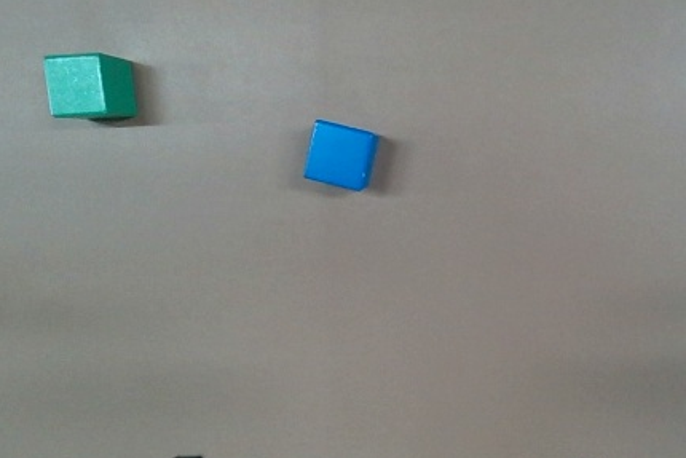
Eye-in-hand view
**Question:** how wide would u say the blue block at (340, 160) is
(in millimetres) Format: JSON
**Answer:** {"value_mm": 52}

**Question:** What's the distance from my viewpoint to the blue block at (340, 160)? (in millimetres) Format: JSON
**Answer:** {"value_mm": 510}

